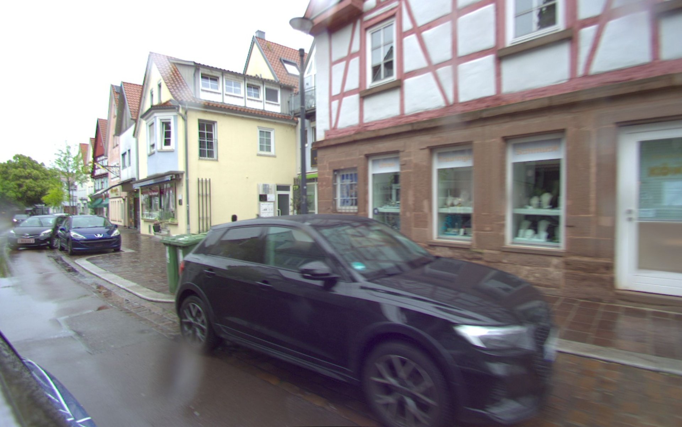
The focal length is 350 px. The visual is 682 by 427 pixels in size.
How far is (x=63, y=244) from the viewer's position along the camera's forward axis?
45.8 ft

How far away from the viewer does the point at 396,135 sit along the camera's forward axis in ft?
23.7

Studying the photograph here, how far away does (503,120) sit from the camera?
5.76 meters

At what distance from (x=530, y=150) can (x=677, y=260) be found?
92.0 inches

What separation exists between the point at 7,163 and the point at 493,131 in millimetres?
97962

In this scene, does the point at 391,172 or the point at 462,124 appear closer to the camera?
the point at 462,124

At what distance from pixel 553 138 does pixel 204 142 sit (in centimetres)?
1571

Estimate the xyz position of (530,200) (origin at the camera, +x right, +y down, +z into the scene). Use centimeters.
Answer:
(343, -20, 625)

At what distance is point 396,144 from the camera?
7.22 metres

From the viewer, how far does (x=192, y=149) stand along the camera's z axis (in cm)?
1693

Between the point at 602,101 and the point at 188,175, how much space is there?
16015mm

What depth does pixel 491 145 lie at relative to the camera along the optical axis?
19.3ft

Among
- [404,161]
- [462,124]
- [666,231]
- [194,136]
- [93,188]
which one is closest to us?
[666,231]

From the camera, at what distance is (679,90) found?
429cm

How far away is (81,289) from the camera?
24.6ft

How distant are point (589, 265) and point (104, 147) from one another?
48.9 meters

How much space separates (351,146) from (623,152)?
15.9 ft

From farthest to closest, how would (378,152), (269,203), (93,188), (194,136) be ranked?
(93,188) → (269,203) → (194,136) → (378,152)

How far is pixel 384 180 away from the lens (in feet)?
26.9

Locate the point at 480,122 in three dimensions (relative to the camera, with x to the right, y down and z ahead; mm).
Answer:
(2446, -1467, 5982)

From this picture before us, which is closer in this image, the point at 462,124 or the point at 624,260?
the point at 624,260

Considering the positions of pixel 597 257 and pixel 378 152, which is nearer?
pixel 597 257

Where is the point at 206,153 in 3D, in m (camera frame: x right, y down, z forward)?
(-7.89, -3.49, 21.58)
